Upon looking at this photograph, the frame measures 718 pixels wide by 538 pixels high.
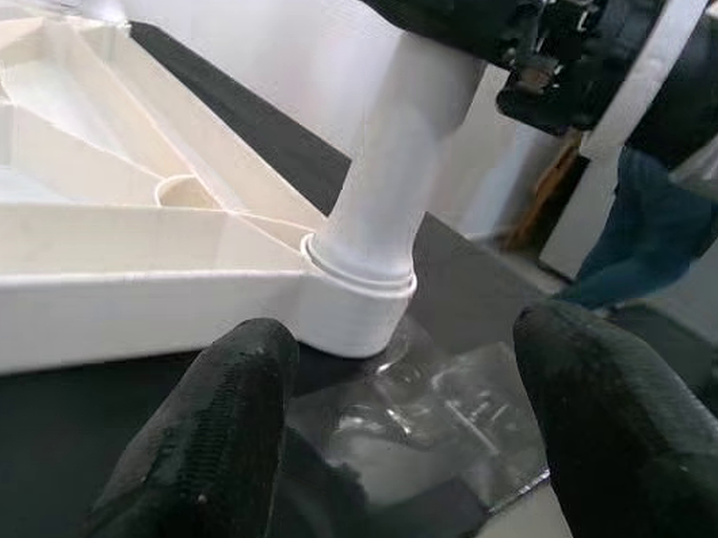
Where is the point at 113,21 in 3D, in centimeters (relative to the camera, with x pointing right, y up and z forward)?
(-25.0, 25.2, 57.1)

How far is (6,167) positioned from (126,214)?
11.3 centimetres

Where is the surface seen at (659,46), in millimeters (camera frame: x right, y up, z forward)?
(92, 68, 169)

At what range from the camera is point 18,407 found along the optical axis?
176mm

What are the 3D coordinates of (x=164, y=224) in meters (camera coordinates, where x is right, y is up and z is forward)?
(-0.085, 0.019, 0.244)

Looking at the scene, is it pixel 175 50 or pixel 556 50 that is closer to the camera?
pixel 556 50

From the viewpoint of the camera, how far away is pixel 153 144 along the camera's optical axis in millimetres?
333

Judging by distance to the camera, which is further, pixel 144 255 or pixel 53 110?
pixel 53 110

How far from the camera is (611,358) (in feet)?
0.240

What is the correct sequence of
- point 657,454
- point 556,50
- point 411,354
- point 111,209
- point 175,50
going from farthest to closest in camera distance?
point 175,50 → point 411,354 → point 111,209 → point 556,50 → point 657,454

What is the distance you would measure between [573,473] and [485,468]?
16.4 centimetres

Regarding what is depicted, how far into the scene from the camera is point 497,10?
0.179m

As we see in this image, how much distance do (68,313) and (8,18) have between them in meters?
0.422

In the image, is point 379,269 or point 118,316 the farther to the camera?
point 379,269

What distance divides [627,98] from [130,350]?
0.192 metres

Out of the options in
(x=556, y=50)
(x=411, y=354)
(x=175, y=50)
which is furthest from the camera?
(x=175, y=50)

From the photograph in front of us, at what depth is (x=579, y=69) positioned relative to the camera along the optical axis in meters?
0.179

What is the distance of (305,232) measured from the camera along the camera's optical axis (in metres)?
0.278

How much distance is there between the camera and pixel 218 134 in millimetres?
365

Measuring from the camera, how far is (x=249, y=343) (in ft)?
0.290

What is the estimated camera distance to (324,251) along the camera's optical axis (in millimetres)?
254

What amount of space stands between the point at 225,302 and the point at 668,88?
17.5cm

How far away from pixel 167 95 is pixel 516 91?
0.316m
